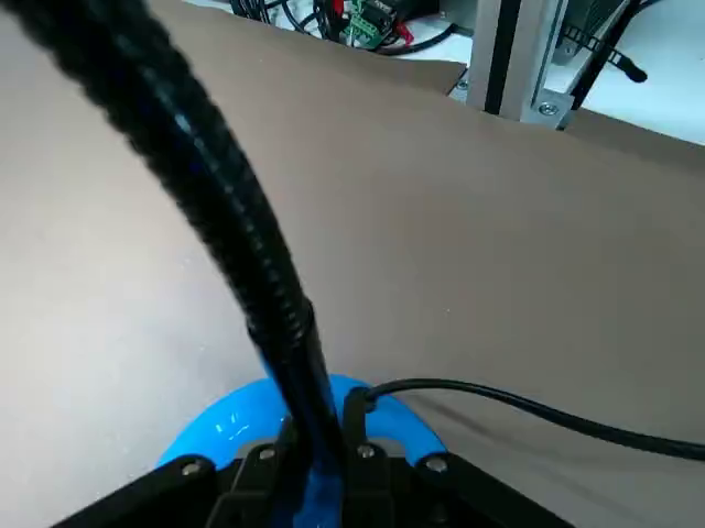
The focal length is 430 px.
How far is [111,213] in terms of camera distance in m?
0.28

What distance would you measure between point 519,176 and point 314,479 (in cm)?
19.8

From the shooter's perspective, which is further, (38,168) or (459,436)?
(38,168)

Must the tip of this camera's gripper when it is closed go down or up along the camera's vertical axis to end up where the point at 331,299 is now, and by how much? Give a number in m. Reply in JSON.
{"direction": "up", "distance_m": 0.037}

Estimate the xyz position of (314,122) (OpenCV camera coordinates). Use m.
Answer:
(-0.028, -0.102, 0.302)

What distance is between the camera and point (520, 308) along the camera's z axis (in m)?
0.21

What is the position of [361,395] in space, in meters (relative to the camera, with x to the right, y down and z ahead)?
(0.003, 0.048, 0.157)

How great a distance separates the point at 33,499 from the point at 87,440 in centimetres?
2.9

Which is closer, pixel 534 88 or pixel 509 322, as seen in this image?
pixel 509 322

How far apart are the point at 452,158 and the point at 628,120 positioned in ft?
0.40

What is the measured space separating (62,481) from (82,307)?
0.09 metres

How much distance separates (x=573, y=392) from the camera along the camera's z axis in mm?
186

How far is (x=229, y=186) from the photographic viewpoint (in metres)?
0.05

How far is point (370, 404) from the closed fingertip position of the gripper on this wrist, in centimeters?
2.3

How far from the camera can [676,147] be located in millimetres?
248

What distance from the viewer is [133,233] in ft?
0.88

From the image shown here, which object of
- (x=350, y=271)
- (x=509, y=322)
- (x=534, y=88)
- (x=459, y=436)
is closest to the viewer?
(x=459, y=436)

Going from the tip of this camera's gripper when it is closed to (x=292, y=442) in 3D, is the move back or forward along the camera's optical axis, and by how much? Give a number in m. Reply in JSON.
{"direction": "back", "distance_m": 0.037}

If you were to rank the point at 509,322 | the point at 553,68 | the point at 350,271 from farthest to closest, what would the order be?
the point at 553,68, the point at 350,271, the point at 509,322

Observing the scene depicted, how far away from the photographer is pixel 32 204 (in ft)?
0.97

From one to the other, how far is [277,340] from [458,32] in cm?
37.3

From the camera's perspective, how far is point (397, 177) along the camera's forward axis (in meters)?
0.26

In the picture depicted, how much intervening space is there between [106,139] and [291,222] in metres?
0.18

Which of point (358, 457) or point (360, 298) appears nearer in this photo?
point (358, 457)

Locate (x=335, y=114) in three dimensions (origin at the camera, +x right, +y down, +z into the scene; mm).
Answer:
(-13, -108, 303)

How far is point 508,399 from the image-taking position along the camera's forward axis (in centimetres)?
18.1

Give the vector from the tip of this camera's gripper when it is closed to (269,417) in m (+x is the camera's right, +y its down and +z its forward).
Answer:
(-0.027, 0.009, 0.023)
